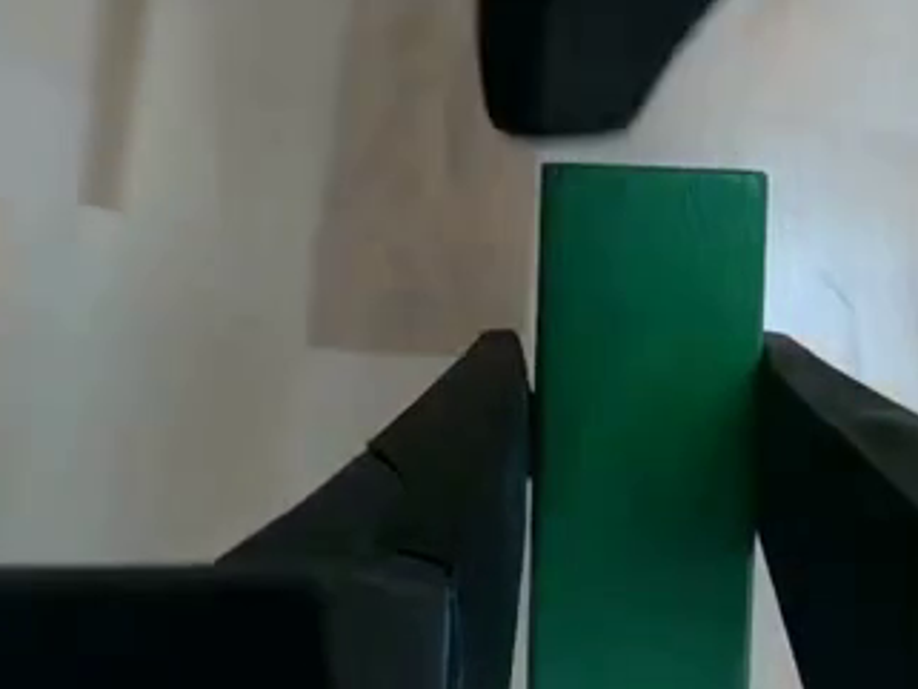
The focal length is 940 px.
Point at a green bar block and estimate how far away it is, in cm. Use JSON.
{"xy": [653, 233], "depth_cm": 9.7}
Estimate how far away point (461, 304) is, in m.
0.20
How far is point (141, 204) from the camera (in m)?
0.20
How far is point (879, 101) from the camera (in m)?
0.20
